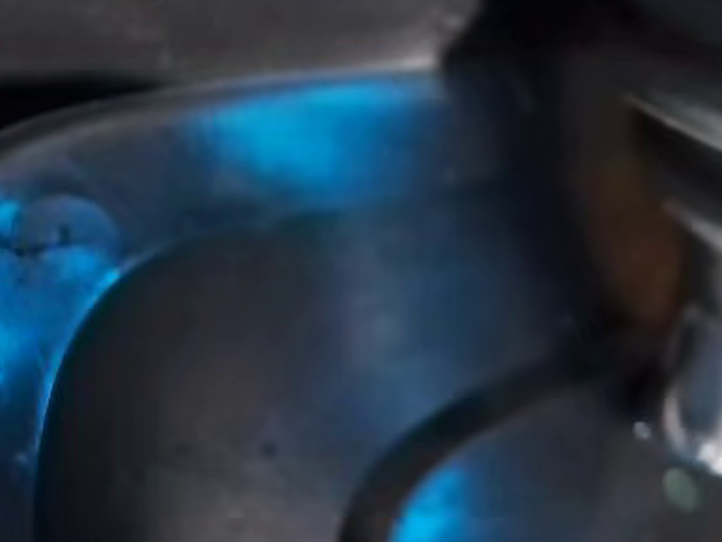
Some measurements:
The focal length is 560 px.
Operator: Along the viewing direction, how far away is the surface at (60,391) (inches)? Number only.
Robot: 3.5
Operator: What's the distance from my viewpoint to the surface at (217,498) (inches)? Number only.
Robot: 3.5
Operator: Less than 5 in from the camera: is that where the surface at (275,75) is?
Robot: yes
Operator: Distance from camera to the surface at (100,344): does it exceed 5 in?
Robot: no
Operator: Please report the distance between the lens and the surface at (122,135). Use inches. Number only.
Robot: 3.2
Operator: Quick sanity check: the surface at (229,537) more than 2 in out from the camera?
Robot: yes
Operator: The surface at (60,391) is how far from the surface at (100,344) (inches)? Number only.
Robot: 0.3
